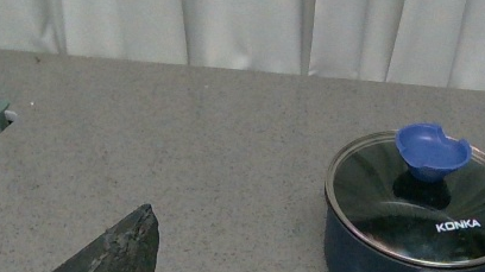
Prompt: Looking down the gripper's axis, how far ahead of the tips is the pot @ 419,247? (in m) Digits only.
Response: 0.182

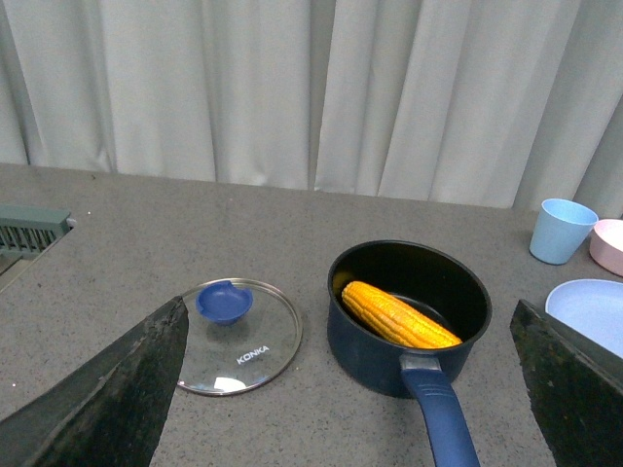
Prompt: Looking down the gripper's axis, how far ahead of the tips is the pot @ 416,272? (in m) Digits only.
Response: 0.316

